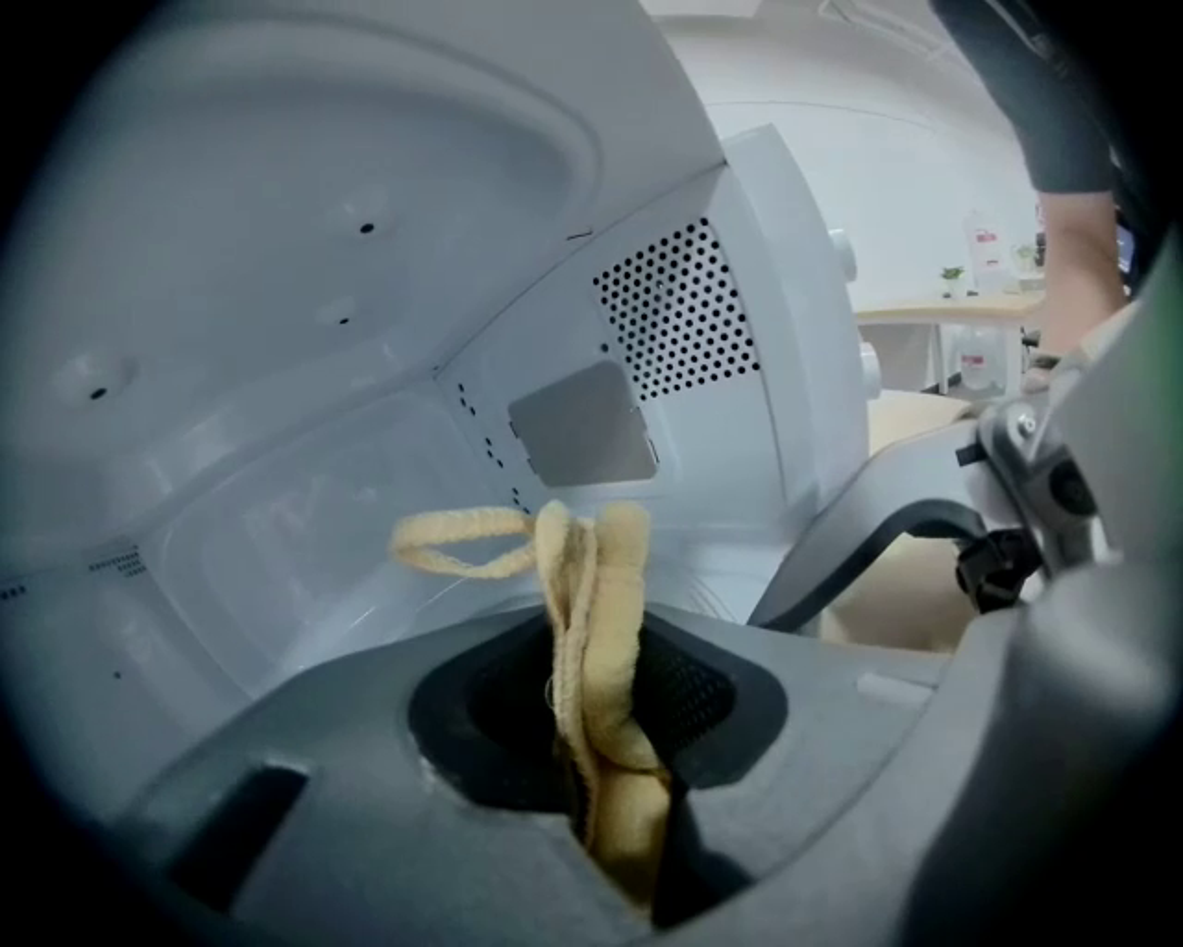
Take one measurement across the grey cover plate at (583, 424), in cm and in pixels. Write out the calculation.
Real size ≈ 6.9 cm
Edge pixels: (558, 379), (605, 482)
Apparent size = √((605 − 558)² + (482 − 379)²) = 113 px
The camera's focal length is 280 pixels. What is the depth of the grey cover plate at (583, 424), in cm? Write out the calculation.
Depth = focal length × real size / apparent size = 280 × 6.9 / 113 = 17.1 cm
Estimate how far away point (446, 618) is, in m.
0.181
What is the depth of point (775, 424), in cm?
10.5
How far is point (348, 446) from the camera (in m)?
0.178
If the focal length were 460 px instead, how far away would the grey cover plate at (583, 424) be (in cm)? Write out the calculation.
Depth = focal length × real size / apparent size = 460 × 6.9 / 113 = 28.1 cm
